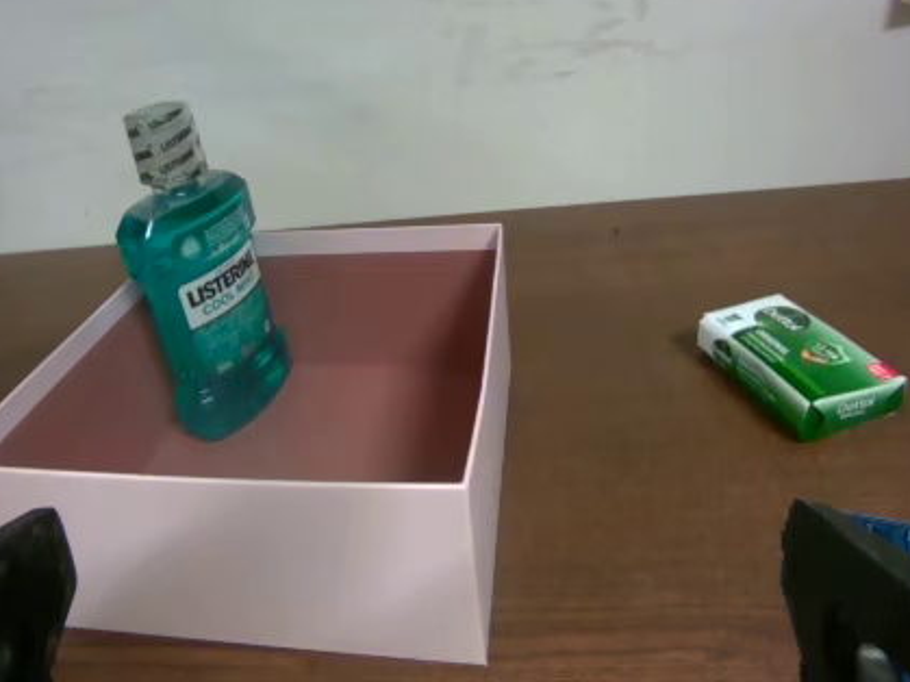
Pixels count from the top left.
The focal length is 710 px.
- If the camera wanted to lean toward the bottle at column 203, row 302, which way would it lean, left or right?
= left
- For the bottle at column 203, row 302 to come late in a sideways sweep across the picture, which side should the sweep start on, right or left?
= right
